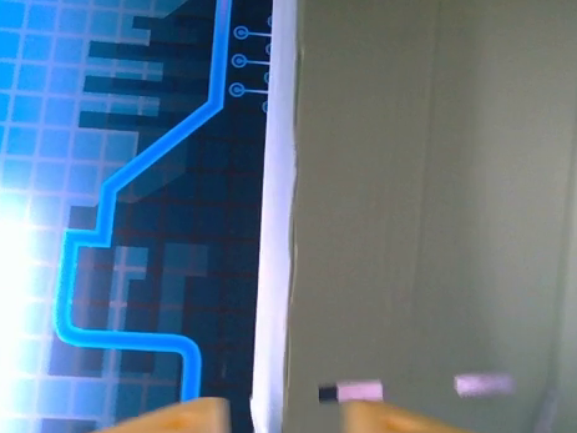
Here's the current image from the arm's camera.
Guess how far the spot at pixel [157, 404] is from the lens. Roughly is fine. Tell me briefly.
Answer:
Looks like 0.47 meters.
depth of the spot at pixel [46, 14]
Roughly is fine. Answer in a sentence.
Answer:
The spot at pixel [46, 14] sits about 0.56 meters away.
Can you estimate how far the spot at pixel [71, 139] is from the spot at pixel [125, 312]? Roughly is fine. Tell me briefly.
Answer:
~0.20 meters
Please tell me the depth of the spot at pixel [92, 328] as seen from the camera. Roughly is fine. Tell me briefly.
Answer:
Around 0.48 meters.
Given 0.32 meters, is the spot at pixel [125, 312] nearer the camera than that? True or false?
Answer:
False.
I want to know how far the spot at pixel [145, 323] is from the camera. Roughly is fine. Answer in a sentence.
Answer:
I'd estimate 0.49 meters.
